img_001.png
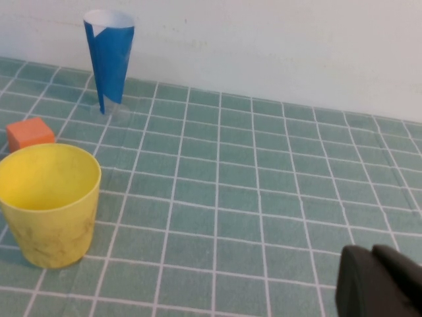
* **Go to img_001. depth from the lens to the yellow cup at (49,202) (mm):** 317
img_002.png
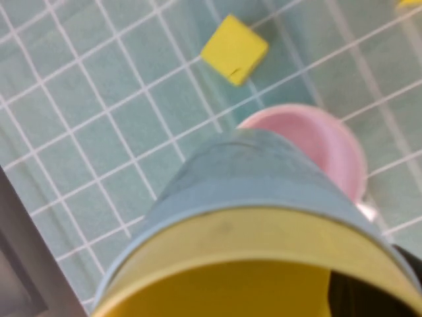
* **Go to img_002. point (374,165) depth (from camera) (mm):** 302
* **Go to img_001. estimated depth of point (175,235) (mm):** 343
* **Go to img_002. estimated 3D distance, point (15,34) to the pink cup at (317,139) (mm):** 258
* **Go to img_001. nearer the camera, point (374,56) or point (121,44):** point (121,44)
